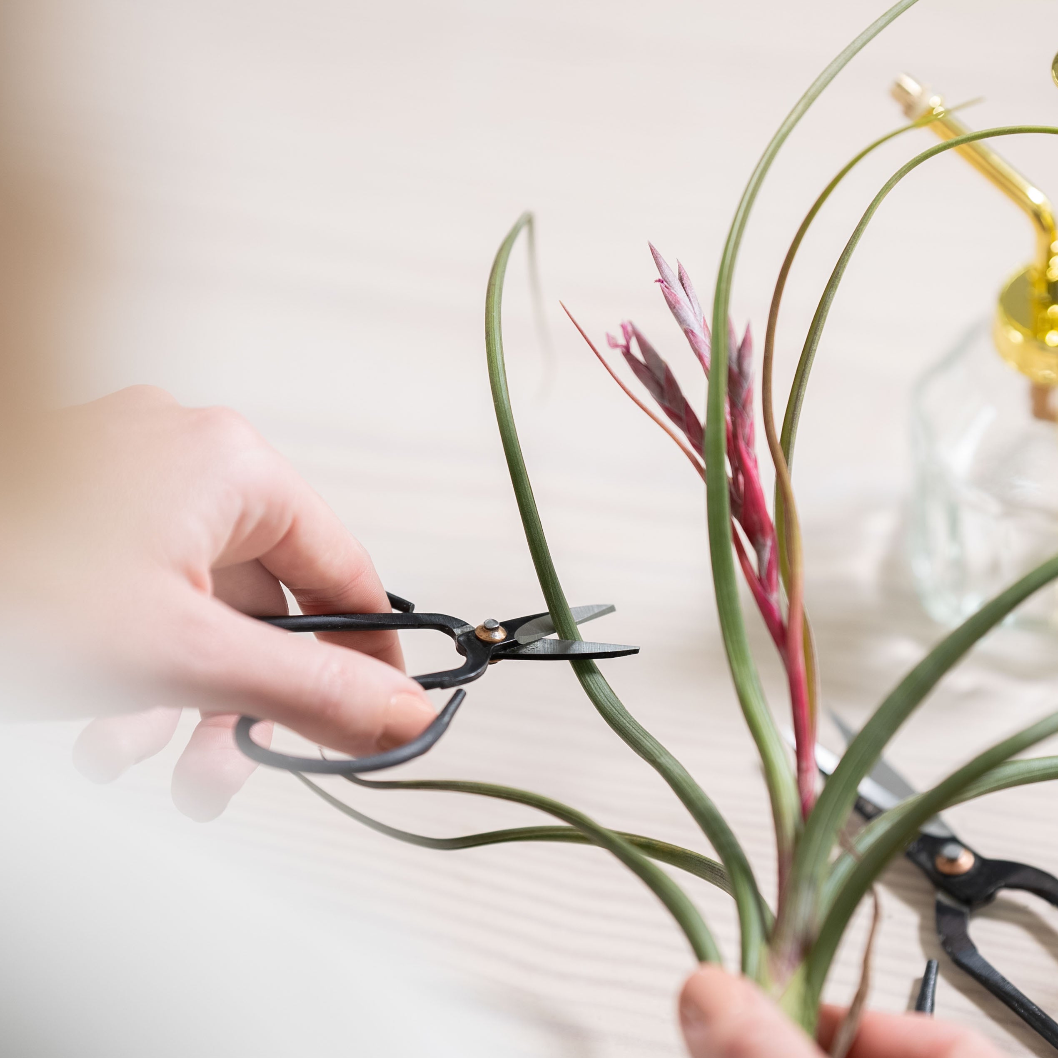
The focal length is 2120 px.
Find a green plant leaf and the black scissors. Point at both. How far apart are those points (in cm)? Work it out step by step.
Green plant leaf: pixel (567, 627), depth ≈ 43.8 cm
Black scissors: pixel (994, 877), depth ≈ 47.3 cm
Offset across the image ≈ 11.1 cm
Depth offset = 47.3 - 43.8 = 3.5 cm
Total distance = √(offset across the image² + depth offset²) = √(11.1² + 3.5²) = 11.6 cm
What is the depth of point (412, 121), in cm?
72.5
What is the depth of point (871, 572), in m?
0.57
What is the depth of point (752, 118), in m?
0.70
